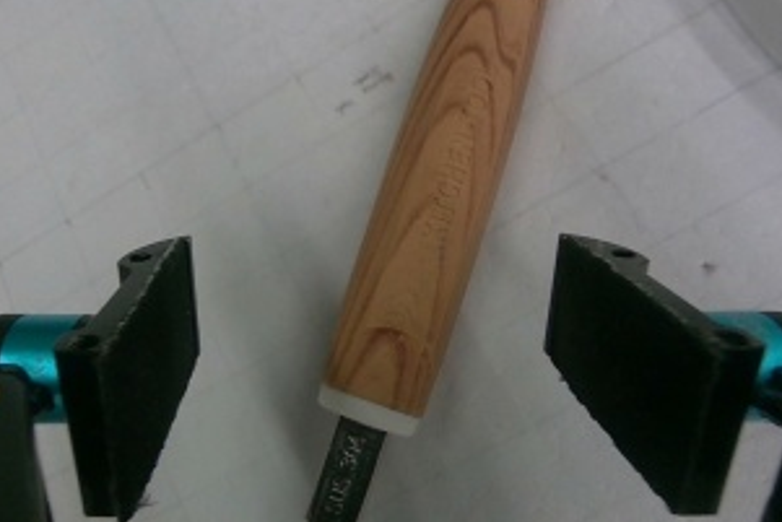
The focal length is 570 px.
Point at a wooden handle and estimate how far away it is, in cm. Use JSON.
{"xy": [411, 271], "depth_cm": 10.8}
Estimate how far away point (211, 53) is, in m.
0.148
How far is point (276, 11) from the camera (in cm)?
14.5
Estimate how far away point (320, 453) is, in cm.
12.0
